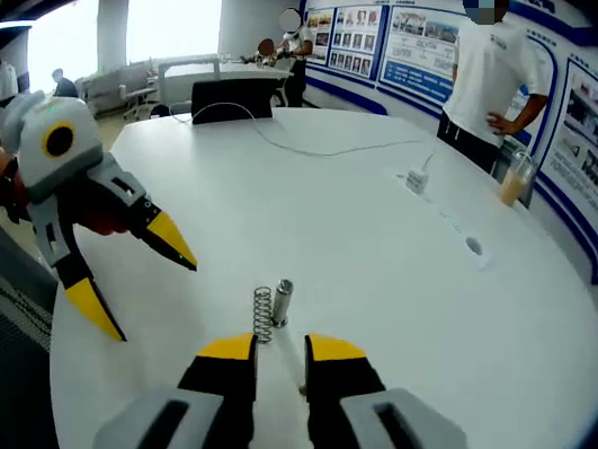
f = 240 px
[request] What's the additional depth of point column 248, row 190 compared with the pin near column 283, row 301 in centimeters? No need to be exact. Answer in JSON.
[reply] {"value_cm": 18}
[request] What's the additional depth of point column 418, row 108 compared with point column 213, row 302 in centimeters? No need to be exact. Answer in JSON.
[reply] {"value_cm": 188}
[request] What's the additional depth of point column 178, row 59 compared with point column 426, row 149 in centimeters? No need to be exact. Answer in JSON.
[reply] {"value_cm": 243}
